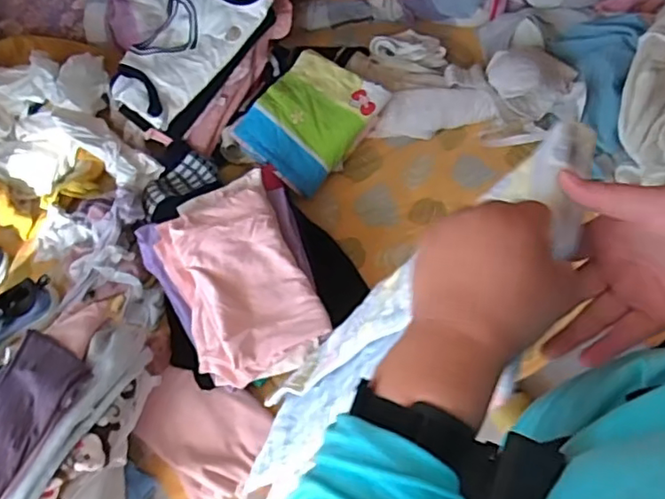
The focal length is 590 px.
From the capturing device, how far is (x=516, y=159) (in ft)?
3.554

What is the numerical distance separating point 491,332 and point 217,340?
1.923 feet

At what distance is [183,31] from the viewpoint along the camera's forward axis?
1011 millimetres

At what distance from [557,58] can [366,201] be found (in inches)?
17.14

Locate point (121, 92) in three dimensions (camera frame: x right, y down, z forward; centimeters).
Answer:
(-37.6, -27.9, 101.1)

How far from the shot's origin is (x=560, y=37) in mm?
1135

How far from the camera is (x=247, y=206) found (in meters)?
0.898

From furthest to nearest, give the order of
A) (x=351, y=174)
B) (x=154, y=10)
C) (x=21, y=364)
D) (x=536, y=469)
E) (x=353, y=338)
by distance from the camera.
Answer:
(x=154, y=10), (x=351, y=174), (x=21, y=364), (x=353, y=338), (x=536, y=469)

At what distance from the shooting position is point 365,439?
289mm

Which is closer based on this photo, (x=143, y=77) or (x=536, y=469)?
(x=536, y=469)

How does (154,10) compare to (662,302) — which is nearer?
(662,302)

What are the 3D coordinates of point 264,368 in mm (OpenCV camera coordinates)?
(-98, 168, 828)

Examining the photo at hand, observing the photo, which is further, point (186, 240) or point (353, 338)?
point (186, 240)

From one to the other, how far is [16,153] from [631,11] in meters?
1.177

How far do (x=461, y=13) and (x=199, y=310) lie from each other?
2.635ft

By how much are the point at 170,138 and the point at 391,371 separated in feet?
2.805

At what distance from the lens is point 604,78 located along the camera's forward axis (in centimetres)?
106.5

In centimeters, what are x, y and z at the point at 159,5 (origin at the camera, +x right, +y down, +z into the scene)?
(-36.2, -50.9, 119.3)

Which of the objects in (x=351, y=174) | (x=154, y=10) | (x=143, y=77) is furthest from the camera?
(x=154, y=10)

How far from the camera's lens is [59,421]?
0.727m

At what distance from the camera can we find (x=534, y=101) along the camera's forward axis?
106.0 cm

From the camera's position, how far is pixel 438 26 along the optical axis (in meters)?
1.172

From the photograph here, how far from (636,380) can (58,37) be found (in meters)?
1.204
